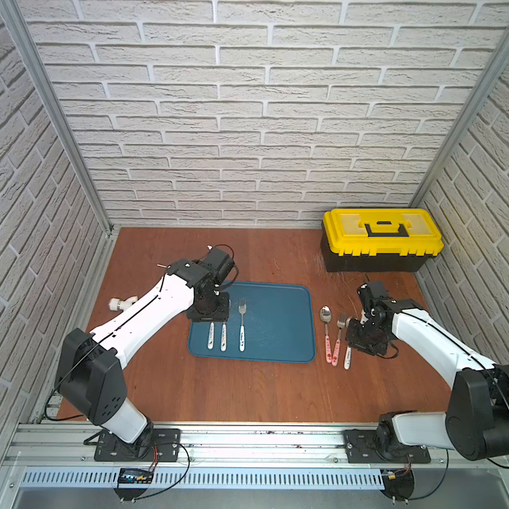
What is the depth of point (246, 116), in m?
0.919
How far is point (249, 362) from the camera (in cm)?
89.3
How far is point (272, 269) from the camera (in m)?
1.107
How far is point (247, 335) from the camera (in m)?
0.924
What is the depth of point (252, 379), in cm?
86.1
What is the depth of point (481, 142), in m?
0.861
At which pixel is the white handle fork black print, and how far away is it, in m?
(242, 307), 0.996 m
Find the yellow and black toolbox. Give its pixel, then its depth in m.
(353, 240), 0.977 m
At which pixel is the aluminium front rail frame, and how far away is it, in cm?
(208, 459), 74.5 cm
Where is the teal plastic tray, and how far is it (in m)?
(279, 317), 0.978 m
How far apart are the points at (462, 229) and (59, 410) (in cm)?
125.3
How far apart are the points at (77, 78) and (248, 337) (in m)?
0.872
